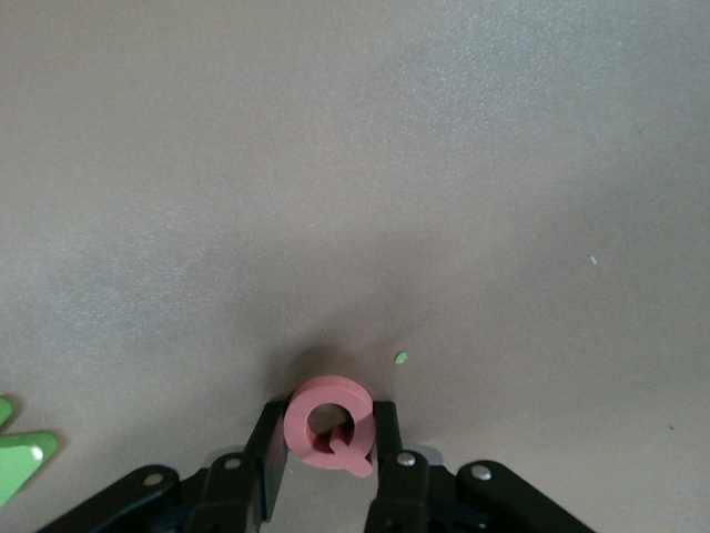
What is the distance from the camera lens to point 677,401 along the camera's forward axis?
15.2cm

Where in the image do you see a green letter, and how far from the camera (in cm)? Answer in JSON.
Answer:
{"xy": [22, 460], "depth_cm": 15.1}

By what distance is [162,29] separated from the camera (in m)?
0.132

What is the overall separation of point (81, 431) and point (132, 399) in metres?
0.024

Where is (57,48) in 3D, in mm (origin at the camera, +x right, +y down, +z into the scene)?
(-94, -69, 134)

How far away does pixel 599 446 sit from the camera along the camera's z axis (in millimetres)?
156

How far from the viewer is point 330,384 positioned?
0.146m

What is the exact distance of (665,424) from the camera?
154mm

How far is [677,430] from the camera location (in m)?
0.154

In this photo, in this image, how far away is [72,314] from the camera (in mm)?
150

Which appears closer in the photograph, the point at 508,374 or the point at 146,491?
the point at 146,491

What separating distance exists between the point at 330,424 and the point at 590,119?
0.135m

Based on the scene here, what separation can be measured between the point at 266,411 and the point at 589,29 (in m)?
0.162

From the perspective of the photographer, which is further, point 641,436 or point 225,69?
point 641,436

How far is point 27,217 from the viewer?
0.470 ft

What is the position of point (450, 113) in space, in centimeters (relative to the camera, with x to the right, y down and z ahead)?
(3.0, -4.9, 13.6)

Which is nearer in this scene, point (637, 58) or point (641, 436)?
point (637, 58)

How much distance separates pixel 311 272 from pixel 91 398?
94mm
